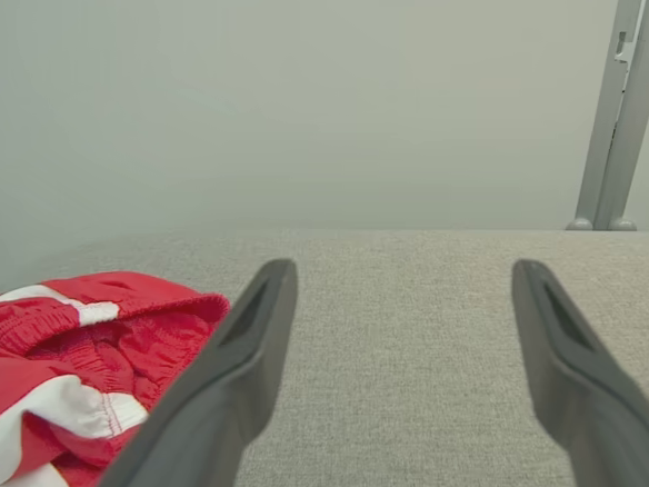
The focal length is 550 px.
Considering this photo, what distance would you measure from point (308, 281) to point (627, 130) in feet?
1.777

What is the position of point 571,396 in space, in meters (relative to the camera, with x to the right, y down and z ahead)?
(0.036, 0.022, 0.075)

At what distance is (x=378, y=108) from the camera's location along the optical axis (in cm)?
70.3

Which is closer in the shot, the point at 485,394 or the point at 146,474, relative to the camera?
the point at 146,474

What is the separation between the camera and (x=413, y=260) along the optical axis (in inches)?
16.67

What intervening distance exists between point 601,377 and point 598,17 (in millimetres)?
696

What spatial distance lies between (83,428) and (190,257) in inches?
8.64

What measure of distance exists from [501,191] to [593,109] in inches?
6.31

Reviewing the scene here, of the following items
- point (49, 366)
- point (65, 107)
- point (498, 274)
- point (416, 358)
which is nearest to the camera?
point (49, 366)

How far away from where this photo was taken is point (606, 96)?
673 millimetres

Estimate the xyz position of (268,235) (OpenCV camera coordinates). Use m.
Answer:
(-0.048, -0.007, 0.478)

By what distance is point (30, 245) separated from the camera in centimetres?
83.5

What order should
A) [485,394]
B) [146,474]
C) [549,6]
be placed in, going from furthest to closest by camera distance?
[549,6]
[485,394]
[146,474]

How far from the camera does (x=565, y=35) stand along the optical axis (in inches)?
25.30

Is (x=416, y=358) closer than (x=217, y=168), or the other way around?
(x=416, y=358)

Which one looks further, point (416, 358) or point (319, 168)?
point (319, 168)

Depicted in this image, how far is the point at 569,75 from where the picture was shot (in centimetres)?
66.4

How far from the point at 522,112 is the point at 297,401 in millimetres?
548

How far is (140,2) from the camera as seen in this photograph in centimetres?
66.5

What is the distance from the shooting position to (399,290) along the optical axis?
0.381m

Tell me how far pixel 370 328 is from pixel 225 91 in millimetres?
469

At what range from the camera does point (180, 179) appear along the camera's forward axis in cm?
77.0

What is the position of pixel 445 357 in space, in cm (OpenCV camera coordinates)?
(7.1, 6.7, 31.5)
